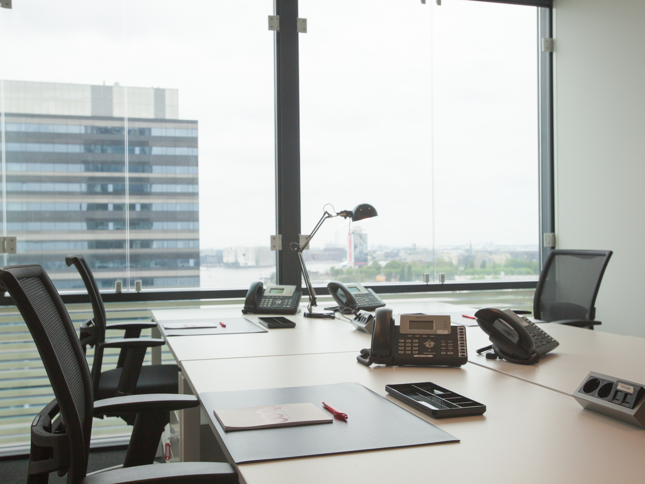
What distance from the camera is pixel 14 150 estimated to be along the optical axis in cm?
322

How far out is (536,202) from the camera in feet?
13.8

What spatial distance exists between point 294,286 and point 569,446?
2263mm

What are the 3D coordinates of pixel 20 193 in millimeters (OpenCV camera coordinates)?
(-1802, -290, 3230)

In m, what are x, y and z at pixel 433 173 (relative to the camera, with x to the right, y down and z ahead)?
(0.81, -0.50, 3.95)

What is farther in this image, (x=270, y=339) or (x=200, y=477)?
(x=270, y=339)

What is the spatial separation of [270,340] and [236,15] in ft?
7.85

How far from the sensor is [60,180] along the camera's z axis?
10.8 ft

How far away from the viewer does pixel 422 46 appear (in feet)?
12.9

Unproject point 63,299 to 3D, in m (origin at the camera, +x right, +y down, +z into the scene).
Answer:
(-1.55, 0.34, 3.24)

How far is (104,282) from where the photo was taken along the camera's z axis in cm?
338

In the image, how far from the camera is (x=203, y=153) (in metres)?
3.56

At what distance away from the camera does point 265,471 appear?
89 centimetres

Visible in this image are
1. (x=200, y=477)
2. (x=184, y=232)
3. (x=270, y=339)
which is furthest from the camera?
(x=184, y=232)

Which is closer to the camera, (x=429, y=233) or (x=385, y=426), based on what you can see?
(x=385, y=426)

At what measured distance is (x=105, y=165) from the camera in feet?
11.1

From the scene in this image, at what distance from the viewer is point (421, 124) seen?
3.93 m

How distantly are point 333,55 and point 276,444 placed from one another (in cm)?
323

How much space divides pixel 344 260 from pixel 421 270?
0.59 m

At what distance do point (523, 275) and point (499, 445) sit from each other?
3364 mm

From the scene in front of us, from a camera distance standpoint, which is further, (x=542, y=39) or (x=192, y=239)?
(x=542, y=39)

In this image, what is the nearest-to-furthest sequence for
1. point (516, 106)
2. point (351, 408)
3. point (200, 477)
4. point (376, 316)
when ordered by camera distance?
1. point (200, 477)
2. point (351, 408)
3. point (376, 316)
4. point (516, 106)

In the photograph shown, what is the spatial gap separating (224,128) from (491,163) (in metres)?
2.00
